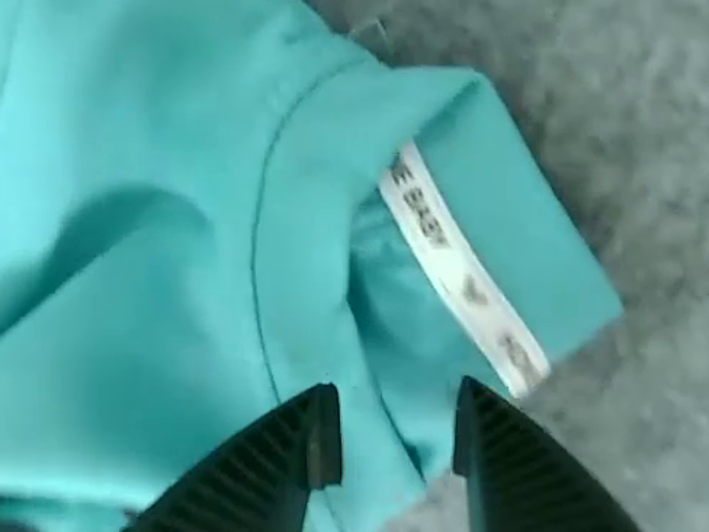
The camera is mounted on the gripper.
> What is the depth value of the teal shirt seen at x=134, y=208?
The estimated depth of the teal shirt seen at x=134, y=208 from the camera is 0.134 metres.
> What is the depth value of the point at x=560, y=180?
The estimated depth of the point at x=560, y=180 from the camera is 0.142 metres.
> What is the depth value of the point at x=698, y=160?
The estimated depth of the point at x=698, y=160 from the camera is 0.141 metres.
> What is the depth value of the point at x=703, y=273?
The estimated depth of the point at x=703, y=273 from the camera is 0.152 metres.
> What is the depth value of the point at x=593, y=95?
The estimated depth of the point at x=593, y=95 from the camera is 0.134 metres.
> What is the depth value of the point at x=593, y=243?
The estimated depth of the point at x=593, y=243 from the camera is 0.149 metres.
